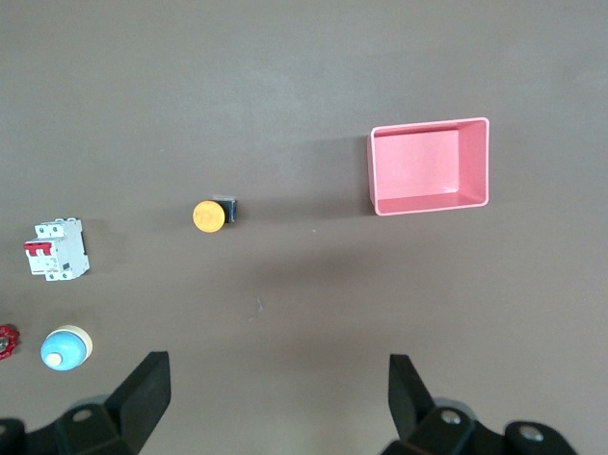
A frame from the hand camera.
is the camera less than 0.3 m away from the spot at (472,202)
[A] No
[B] Yes
[A]

is the camera less than 1 m away from the spot at (359,261)
[A] No
[B] Yes
[B]

is the camera less than 0.2 m away from the spot at (216,27)
[A] No
[B] Yes
[A]

is the camera less than 0.2 m away from the spot at (479,83)
[A] Yes
[B] No
[B]

is the camera less than 1 m away from the spot at (259,191)
[A] No
[B] Yes
[B]

is the camera less than 0.99 m away from the spot at (431,54)
[A] Yes
[B] No
[A]

What distance is there between the spot at (431,54) and the spot at (216,27)?
[A] 0.285 m
[B] 0.074 m
[C] 0.038 m
[D] 0.146 m
[A]

Depth reading at the spot at (97,378)?
[A] 0.307 m
[B] 0.582 m
[B]

